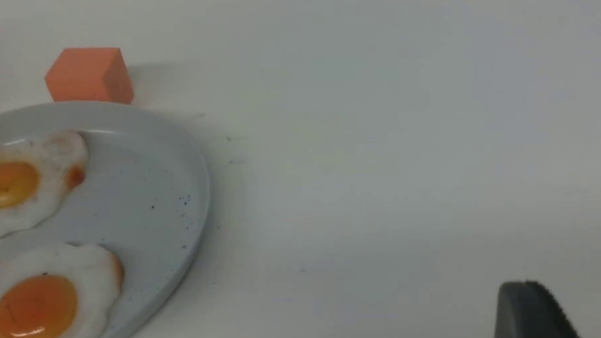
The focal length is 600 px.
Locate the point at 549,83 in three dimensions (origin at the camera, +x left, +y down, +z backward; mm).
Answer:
(-157, -54, -375)

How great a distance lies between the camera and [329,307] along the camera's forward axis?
10.71 inches

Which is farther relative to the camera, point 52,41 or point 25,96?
point 52,41

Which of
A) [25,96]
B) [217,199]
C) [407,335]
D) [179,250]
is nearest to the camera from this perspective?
[407,335]

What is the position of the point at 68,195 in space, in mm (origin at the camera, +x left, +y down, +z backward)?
(125, 15, -335)

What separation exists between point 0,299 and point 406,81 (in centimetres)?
25.8

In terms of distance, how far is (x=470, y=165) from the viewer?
0.328 m

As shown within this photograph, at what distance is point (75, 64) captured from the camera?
1.220 feet

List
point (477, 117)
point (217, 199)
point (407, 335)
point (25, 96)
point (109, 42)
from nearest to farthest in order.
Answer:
1. point (407, 335)
2. point (217, 199)
3. point (477, 117)
4. point (25, 96)
5. point (109, 42)

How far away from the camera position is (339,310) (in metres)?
0.270

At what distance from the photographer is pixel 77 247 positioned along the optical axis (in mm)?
302

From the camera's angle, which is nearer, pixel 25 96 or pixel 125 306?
pixel 125 306

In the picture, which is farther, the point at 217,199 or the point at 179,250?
the point at 217,199

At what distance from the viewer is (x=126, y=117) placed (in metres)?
0.363

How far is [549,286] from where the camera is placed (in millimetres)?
268

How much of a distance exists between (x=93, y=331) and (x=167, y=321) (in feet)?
0.102

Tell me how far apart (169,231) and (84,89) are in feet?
0.373

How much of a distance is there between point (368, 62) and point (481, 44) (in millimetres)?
80

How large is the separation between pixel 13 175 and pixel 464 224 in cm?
24.2

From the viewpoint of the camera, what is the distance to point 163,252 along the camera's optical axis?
300mm

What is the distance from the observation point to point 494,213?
0.302 metres

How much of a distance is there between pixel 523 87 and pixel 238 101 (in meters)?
0.181

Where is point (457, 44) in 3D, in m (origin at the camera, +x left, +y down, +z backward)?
(-0.109, -0.086, -0.416)
